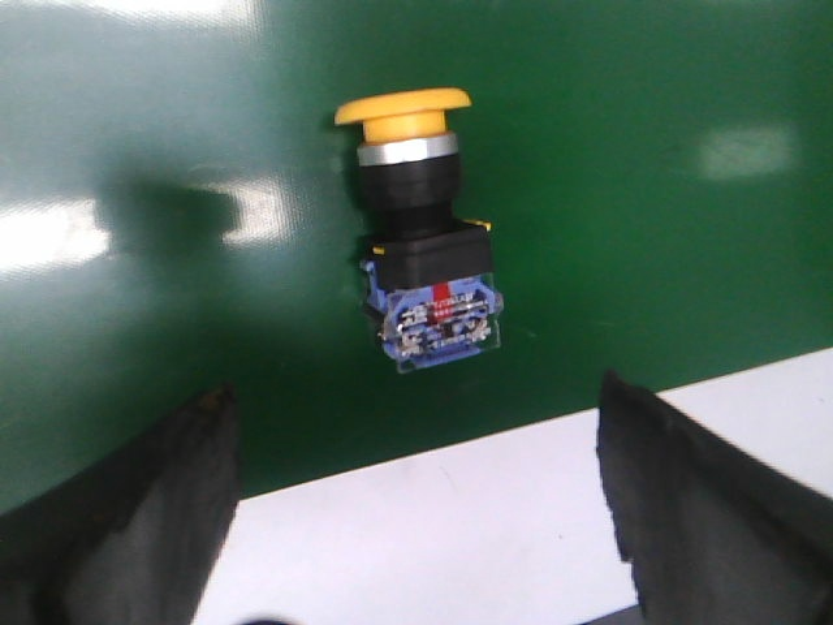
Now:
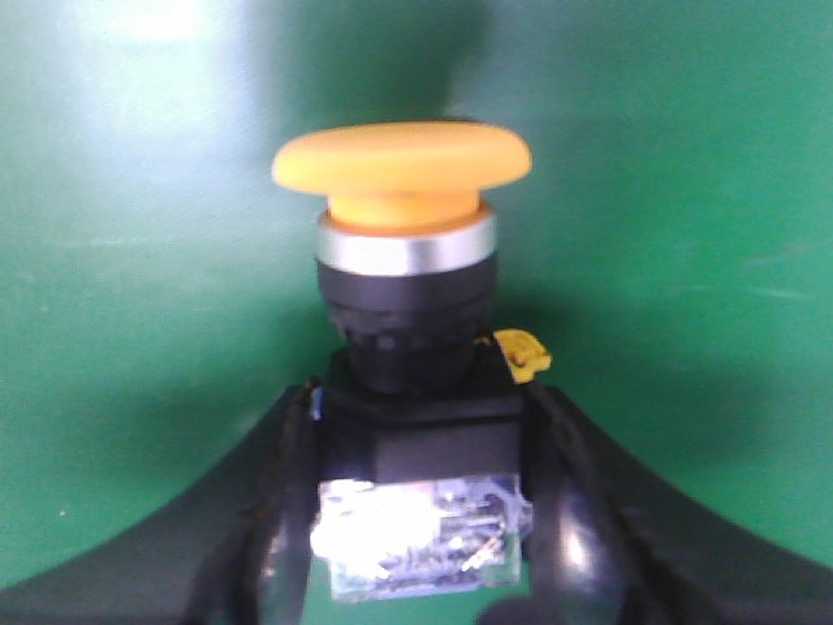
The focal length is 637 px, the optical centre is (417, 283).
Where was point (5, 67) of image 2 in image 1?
out of view
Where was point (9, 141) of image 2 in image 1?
out of view
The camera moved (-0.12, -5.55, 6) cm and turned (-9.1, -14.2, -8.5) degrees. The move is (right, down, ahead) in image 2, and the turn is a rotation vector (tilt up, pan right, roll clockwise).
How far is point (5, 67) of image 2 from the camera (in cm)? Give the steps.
Same point in image 1: out of view, so can't triangulate
Estimated depth: about 11.9 cm
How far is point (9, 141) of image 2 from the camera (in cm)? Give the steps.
Same point in image 1: out of view, so can't triangulate
Estimated depth: about 12.2 cm
